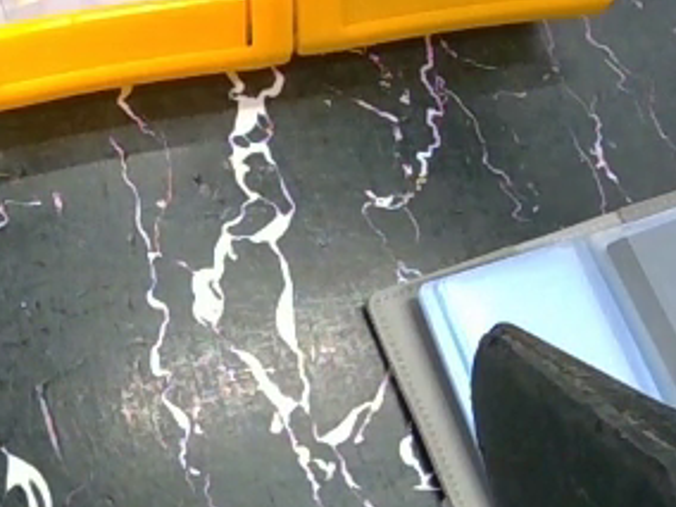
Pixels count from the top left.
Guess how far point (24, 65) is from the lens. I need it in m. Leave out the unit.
0.331
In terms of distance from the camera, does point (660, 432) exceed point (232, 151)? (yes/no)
No
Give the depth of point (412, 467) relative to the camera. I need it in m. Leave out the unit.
0.355
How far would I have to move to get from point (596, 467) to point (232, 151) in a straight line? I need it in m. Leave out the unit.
0.279
